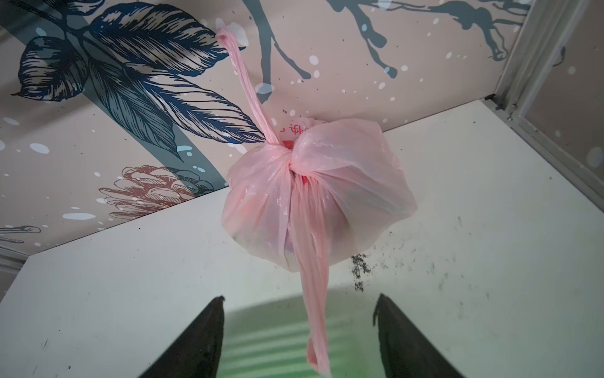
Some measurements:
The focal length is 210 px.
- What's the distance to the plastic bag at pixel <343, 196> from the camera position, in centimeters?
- 25.4 centimeters.
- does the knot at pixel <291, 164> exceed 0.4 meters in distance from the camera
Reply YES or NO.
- NO.
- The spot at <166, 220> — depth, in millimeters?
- 469 millimeters.
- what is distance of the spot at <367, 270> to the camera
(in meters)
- 0.288 meters.
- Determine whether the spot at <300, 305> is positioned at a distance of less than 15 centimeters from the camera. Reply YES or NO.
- NO.
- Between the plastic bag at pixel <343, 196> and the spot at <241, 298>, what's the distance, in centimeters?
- 21.7 centimeters.
